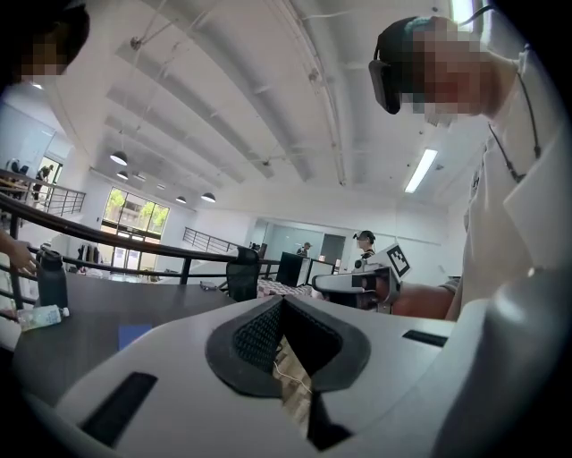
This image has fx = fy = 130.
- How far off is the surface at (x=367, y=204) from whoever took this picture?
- About 126.8 in from the camera.
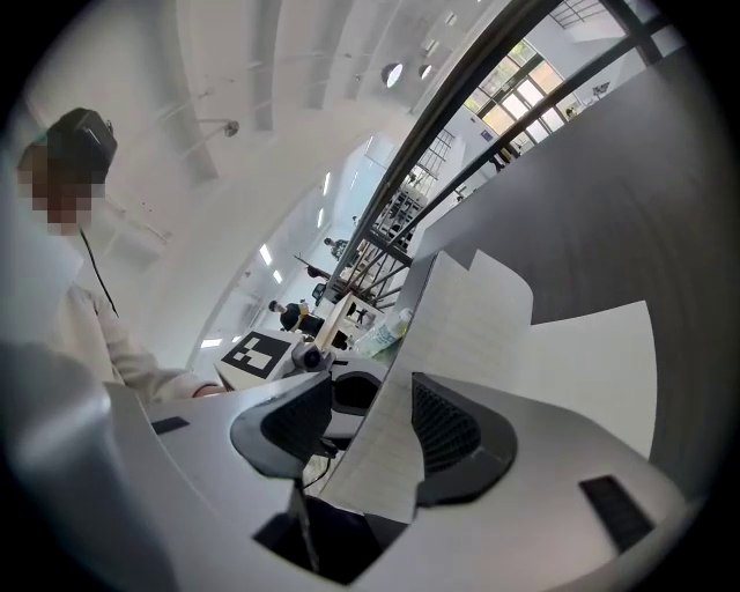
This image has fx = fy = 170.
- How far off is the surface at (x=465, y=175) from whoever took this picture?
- About 20.0 in from the camera.
